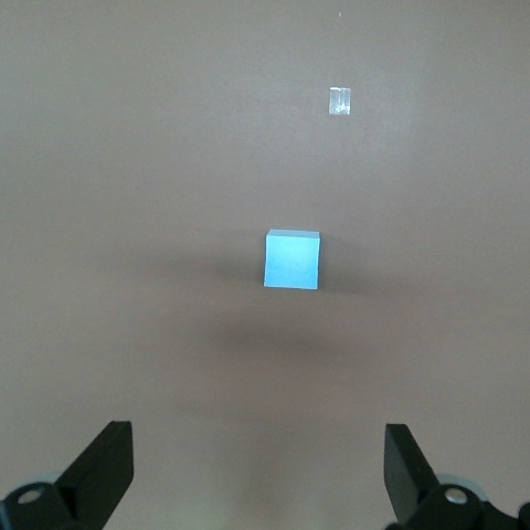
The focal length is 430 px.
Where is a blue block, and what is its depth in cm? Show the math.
Position in the image: (292, 248)
Endpoints: (290, 287), (293, 231)
Apparent size = √((293 - 290)² + (287 - 231)²) = 56 px
Physical size ≈ 6.5 cm
Distance = focal length · physical size / apparent size = 430 · 6.5 / 56 = 49.9 cm
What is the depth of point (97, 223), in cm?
54.4
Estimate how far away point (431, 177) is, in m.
0.517
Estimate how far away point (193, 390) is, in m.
0.589
